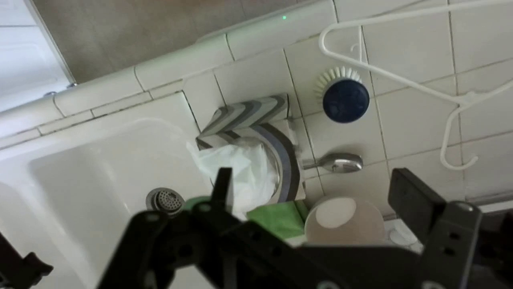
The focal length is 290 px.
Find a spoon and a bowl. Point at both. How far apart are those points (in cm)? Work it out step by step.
Spoon: at (340, 162), depth ≈ 46.2 cm
Bowl: at (361, 220), depth ≈ 49.8 cm
Gap across the image ≈ 11.0 cm
Depth gap = 49.8 − 46.2 = 3.6 cm
Straight-line distance = √(gap across the image² + depth gap²) = √(11.0² + 3.6²) = 11.6 cm
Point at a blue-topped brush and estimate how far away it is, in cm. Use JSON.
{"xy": [346, 100], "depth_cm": 37.3}
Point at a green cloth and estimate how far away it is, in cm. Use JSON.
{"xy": [276, 218], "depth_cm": 51.9}
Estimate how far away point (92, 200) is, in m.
0.727
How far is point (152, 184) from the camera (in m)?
0.772
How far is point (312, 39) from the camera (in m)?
0.417
